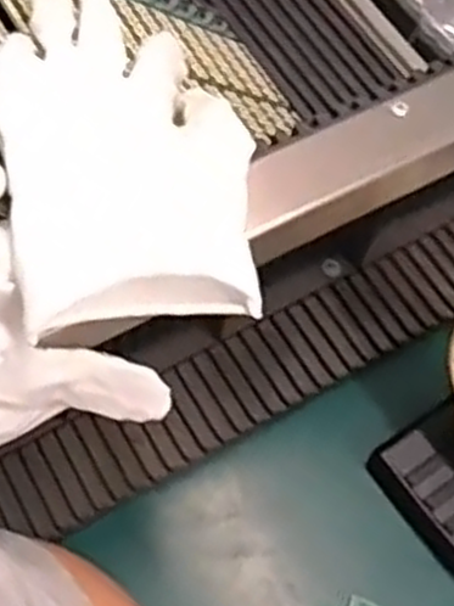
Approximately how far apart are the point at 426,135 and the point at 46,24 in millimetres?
159

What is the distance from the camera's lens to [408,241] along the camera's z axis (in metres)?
0.500

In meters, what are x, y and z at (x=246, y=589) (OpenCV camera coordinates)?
(0.008, 0.132, 0.434)

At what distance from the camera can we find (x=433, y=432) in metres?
0.457

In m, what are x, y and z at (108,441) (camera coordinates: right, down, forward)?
(-0.057, 0.066, 0.436)

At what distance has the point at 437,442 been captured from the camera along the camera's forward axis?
45.5 centimetres

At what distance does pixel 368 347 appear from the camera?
1.561 feet

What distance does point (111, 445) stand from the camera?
0.435 m

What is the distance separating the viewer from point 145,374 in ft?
1.051

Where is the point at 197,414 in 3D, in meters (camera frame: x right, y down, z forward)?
(-0.015, 0.054, 0.447)

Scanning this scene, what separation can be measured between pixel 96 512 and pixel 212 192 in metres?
0.175

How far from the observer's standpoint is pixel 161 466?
0.434 metres

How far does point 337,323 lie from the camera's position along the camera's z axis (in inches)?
18.81

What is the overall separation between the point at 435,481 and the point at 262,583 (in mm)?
95

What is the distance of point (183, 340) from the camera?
456 mm
